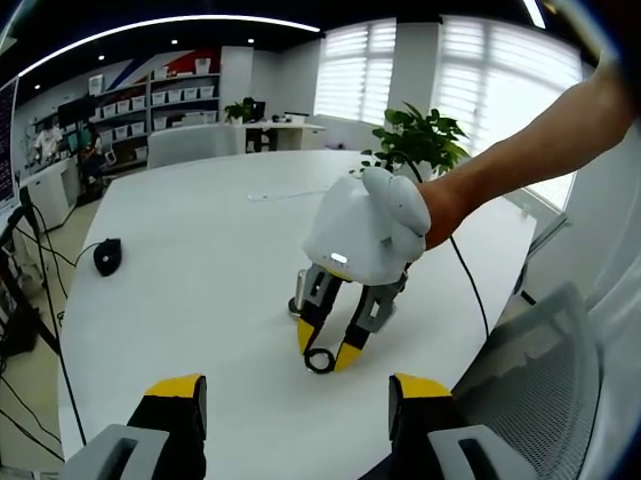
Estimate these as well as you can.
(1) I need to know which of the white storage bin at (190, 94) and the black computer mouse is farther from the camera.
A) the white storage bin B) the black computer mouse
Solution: A)
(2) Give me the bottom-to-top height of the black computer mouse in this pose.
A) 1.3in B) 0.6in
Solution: A)
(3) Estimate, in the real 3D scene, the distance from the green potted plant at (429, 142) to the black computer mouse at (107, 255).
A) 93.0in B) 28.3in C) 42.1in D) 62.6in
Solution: C)
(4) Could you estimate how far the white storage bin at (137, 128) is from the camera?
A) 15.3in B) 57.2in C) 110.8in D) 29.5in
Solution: C)
